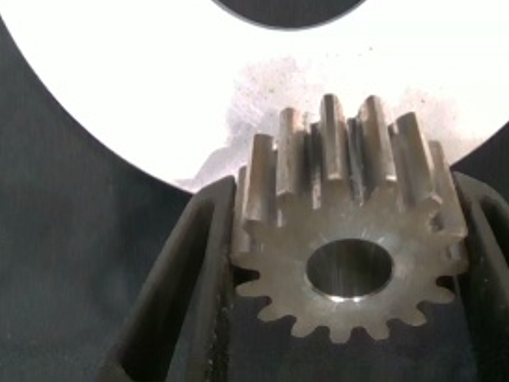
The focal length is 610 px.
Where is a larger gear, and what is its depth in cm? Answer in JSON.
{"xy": [347, 213], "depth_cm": 10.0}
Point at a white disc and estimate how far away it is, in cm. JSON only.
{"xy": [170, 75], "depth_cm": 13.8}
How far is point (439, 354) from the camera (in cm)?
17.4
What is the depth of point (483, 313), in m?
0.10
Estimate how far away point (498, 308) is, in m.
0.09
